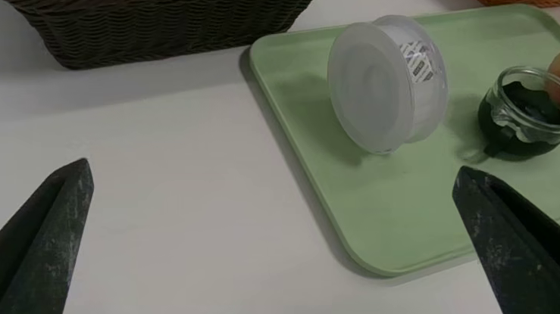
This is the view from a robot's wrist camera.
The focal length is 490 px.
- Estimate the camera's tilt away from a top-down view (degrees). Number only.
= 41
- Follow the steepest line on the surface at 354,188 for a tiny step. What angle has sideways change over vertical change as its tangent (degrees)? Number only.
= 90
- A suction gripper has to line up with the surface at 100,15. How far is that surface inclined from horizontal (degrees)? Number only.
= 57
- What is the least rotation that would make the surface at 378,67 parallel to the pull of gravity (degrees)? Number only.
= 4
